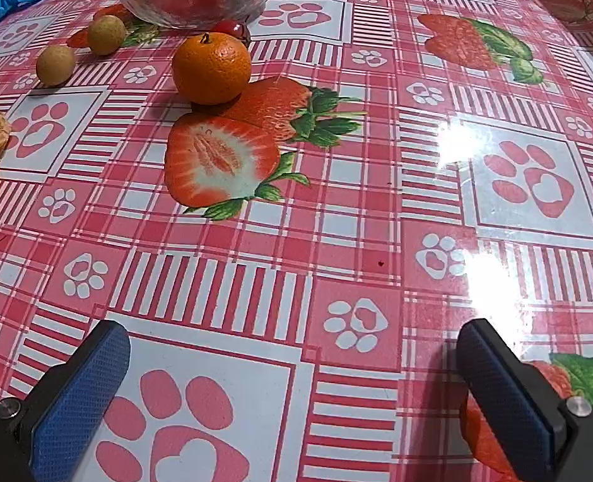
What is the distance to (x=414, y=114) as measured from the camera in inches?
6.78

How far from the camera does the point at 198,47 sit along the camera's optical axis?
15.5 centimetres

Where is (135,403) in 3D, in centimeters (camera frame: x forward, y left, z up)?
(10.4, 4.9, -5.0)

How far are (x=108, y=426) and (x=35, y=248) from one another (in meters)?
0.080

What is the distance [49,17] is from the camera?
0.862 feet

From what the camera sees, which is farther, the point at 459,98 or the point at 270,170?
the point at 459,98

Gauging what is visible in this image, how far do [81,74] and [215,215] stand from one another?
0.152 meters

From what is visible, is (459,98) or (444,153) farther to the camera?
(459,98)

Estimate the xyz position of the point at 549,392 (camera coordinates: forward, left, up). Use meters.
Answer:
(0.070, -0.057, -0.036)

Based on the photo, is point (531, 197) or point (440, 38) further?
point (440, 38)

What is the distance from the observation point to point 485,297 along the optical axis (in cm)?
12.4

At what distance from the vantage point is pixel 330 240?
136mm

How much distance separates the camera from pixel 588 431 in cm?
5.6

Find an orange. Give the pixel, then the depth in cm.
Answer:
(210, 67), 15.6 cm

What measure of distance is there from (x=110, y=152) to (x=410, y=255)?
13.6 centimetres

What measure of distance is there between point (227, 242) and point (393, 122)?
9.5 centimetres

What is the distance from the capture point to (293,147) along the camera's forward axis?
0.160 m

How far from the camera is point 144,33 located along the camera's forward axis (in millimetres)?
221
